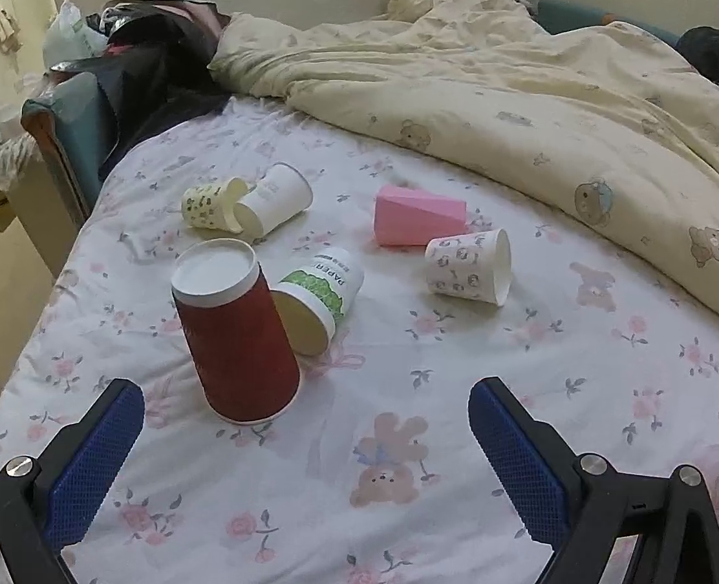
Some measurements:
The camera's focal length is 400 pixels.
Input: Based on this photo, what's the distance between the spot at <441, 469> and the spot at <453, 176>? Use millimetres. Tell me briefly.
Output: The distance is about 396 mm.
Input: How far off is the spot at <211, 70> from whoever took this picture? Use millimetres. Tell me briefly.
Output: It's about 997 mm away.
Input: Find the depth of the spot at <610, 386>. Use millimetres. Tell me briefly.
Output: It's 279 mm away.
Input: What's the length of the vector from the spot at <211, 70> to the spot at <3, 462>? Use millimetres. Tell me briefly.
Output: Looks like 1142 mm.
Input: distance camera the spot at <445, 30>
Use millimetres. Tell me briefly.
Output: Close to 1017 mm.
